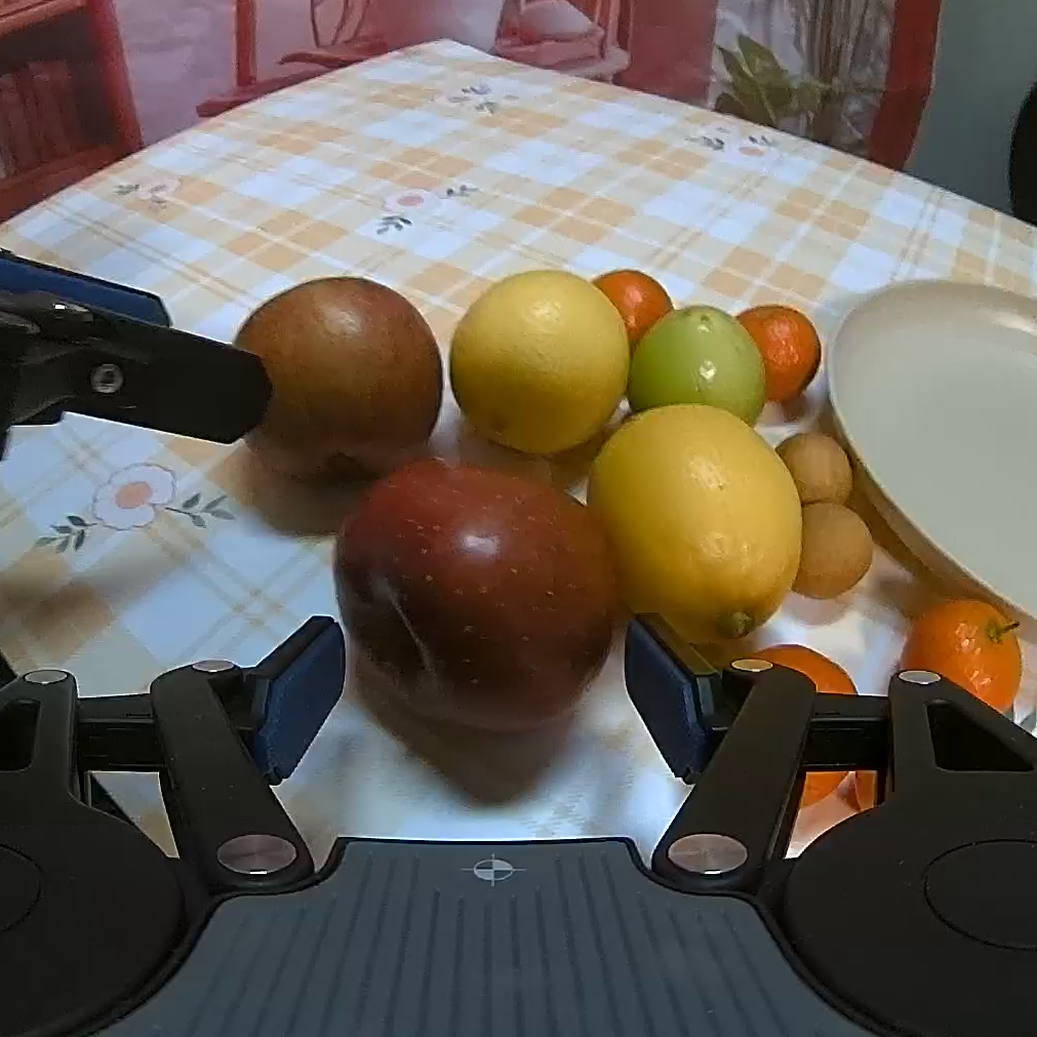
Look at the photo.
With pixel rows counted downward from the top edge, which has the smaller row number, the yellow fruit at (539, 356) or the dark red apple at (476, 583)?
the yellow fruit

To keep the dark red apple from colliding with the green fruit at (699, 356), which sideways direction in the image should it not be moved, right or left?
right

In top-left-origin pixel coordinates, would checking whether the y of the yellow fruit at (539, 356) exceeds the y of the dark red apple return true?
no

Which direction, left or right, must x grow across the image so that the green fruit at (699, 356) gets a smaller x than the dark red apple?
left

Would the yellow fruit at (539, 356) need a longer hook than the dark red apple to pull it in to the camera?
yes

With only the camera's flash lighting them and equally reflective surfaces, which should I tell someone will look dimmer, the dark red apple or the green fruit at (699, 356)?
the green fruit

